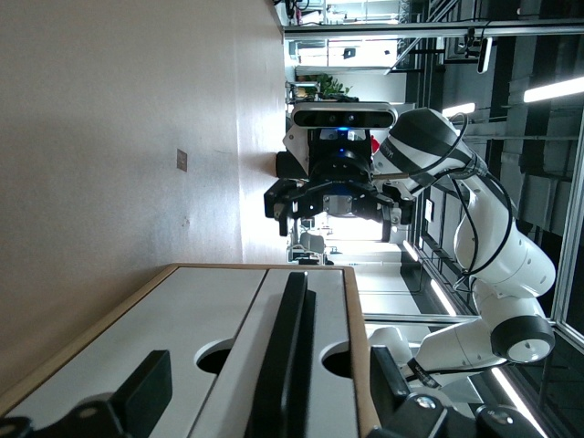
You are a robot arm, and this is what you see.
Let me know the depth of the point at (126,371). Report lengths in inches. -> 8.5 inches
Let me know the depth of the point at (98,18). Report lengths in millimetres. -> 268 millimetres
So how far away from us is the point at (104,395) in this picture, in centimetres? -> 18.0 centimetres
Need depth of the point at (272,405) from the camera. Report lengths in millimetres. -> 147 millimetres
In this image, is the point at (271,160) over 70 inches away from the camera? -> no
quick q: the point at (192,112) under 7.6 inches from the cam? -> no
